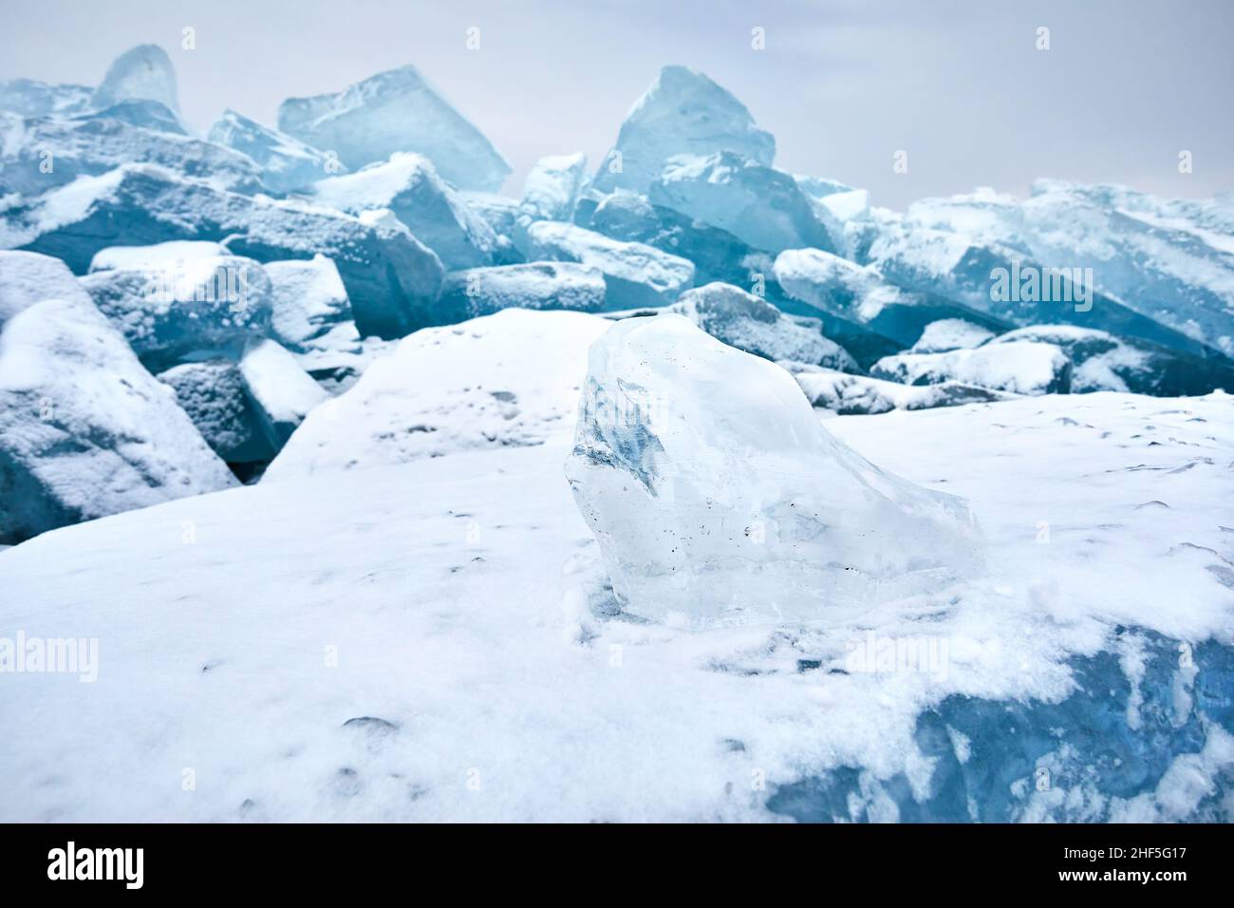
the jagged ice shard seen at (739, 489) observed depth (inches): 31.1
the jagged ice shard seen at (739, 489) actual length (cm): 45.0
